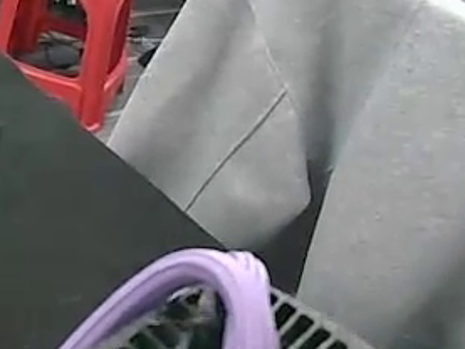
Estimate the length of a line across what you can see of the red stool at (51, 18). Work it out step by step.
True span ≈ 28.1 cm
Endpoints: (0, 4), (124, 40)
Span in the image = sqrt((124 - 0)^2 + (40 - 4)^2) = 129 px
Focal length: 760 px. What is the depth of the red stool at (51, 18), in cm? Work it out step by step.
Depth = focal length * true span / span in the image = 760 * 28.1 / 129 = 165.6 cm
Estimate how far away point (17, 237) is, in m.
0.58
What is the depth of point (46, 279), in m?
0.55
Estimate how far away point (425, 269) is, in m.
0.74
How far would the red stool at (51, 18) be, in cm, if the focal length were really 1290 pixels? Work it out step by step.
Depth = focal length * true span / span in the image = 1290 * 28.1 / 129 = 281.0 cm
